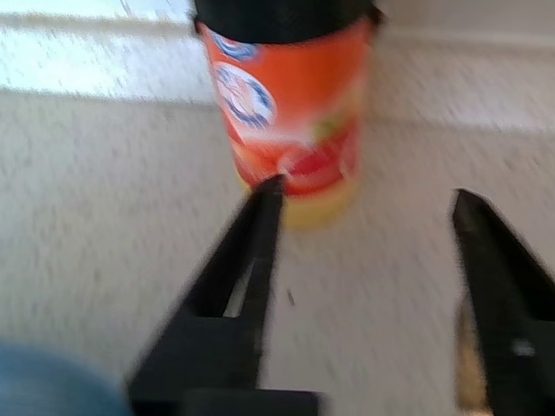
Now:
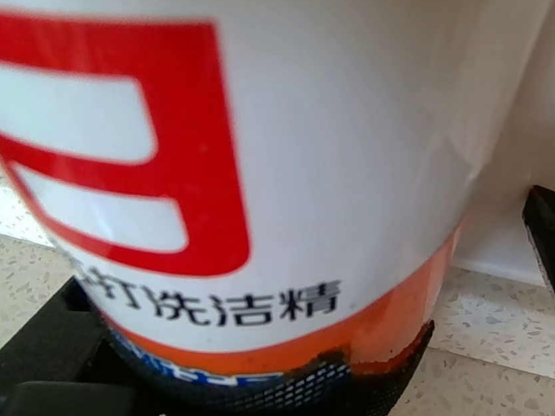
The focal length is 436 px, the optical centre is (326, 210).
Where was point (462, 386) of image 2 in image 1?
[422, 136]
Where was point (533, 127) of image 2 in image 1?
out of view
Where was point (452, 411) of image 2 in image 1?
[415, 151]
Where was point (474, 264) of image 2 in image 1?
[423, 33]
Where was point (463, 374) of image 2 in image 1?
[422, 129]
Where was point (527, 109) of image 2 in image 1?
out of view
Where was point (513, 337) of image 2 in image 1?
[457, 89]
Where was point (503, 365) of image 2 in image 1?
[453, 121]
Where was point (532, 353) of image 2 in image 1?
[473, 102]
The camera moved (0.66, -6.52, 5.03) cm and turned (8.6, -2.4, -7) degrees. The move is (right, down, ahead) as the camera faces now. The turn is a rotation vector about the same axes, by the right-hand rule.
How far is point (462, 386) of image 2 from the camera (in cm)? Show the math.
In image 1: (422, 136)
Lens distortion: small
With the camera's turn undone = (422, 136) rotated by (-8.6, 2.4, 7) degrees = (444, 215)
Shift in y = 215 - 386 = -171 px
Pixels from centre = 215 - 210 = 5 px
Depth = (focal length × move down - pixels from centre × move ahead) / shift = (436 × (-6.52) - 5 × 5.03) / (-171) = (-2842.72 - 25.15) / (-171) = -2867.87 / (-171) = 16.8 cm
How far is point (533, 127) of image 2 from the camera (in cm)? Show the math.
In image 1: out of view, so can't triangulate
Depth by eye ≈ 11.8 cm
